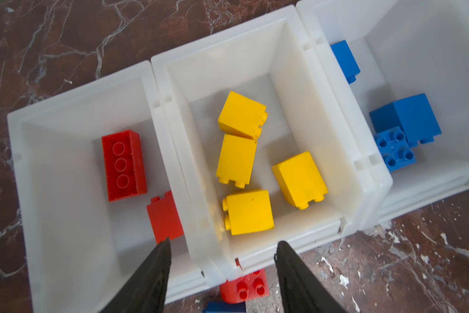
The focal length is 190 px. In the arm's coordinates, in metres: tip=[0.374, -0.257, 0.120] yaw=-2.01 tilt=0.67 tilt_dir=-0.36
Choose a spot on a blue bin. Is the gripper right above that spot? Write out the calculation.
Blue bin: at (419, 36)
Where the gripper would land: (226, 227)
Gap right in the picture ~ 0.175 m
Gap up in the picture ~ 0.152 m
Picture right, in the arm's axes = (cos(yaw), sin(yaw)) = (cos(-2.01), sin(-2.01)) = (-0.425, -0.905)
Picture up, in the arm's axes = (-sin(yaw), cos(yaw)) = (0.905, -0.425)
Move = gap right * picture right + gap up * picture up = 0.175 * (-0.425, -0.905) + 0.152 * (0.905, -0.425) = (0.063, -0.223) m
New position = tip + move = (0.374, -0.257) + (0.063, -0.223) = (0.437, -0.480) m
Length of the move = sqrt(0.063**2 + (-0.223)**2) = 0.232 m
Lined up (within 0.02 m)? 0.232 >= 0.02, so no
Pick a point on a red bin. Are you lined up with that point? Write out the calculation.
Red bin: at (58, 152)
Where the gripper would land: (226, 227)
Gap right in the picture ~ -0.153 m
Gap up in the picture ~ 0.060 m
Picture right, in the arm's axes = (cos(yaw), sin(yaw)) = (cos(-2.01), sin(-2.01)) = (-0.425, -0.905)
Picture up, in the arm's axes = (-sin(yaw), cos(yaw)) = (0.905, -0.425)
Move = gap right * picture right + gap up * picture up = -0.153 * (-0.425, -0.905) + 0.060 * (0.905, -0.425) = (0.119, 0.113) m
New position = tip + move = (0.374, -0.257) + (0.119, 0.113) = (0.493, -0.144) m
Length of the move = sqrt(0.119**2 + 0.113**2) = 0.164 m
Lined up (within 0.02 m)? 0.164 >= 0.02, so no
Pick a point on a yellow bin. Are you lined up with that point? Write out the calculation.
Yellow bin: at (289, 79)
Where the gripper would land: (226, 227)
Gap right in the picture ~ 0.059 m
Gap up in the picture ~ 0.119 m
Picture right, in the arm's axes = (cos(yaw), sin(yaw)) = (cos(-2.01), sin(-2.01)) = (-0.425, -0.905)
Picture up, in the arm's axes = (-sin(yaw), cos(yaw)) = (0.905, -0.425)
Move = gap right * picture right + gap up * picture up = 0.059 * (-0.425, -0.905) + 0.119 * (0.905, -0.425) = (0.083, -0.104) m
New position = tip + move = (0.374, -0.257) + (0.083, -0.104) = (0.457, -0.361) m
Length of the move = sqrt(0.083**2 + (-0.104)**2) = 0.133 m
Lined up (within 0.02 m)? 0.133 >= 0.02, so no
